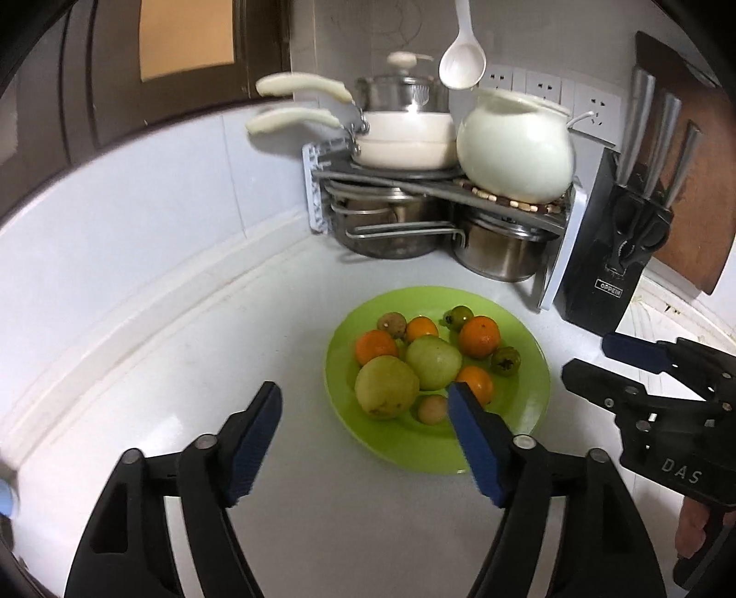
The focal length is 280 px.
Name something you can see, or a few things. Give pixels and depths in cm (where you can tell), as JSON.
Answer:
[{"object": "lime-green plate", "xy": [519, 414], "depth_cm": 21.0}, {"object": "grey corner rack", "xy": [414, 177], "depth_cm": 33.0}, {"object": "white jar", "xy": [515, 146], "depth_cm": 22.6}, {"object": "black knife block", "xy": [612, 257]}, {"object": "white spoon", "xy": [462, 64]}]

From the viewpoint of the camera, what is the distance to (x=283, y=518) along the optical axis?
0.17 m

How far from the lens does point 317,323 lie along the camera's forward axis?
32.8 centimetres

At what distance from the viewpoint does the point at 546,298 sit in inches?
11.57

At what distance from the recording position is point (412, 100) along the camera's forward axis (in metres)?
0.30

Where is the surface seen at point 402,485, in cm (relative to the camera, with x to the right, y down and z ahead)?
(2.9, 13.3, 18.7)

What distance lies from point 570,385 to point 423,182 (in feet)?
0.97

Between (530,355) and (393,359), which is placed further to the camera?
(530,355)

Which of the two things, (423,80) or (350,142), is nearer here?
(423,80)

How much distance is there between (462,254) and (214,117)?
40.8 centimetres

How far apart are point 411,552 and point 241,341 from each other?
276 mm

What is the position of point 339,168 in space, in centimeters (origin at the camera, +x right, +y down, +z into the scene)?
(-3.8, -21.6, 38.5)

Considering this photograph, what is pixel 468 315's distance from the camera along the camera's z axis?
0.29 metres

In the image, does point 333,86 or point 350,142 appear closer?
point 333,86

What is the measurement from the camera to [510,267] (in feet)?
1.18

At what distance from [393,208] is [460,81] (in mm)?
214

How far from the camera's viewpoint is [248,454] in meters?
0.08

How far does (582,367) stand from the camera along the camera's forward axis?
11.7 centimetres
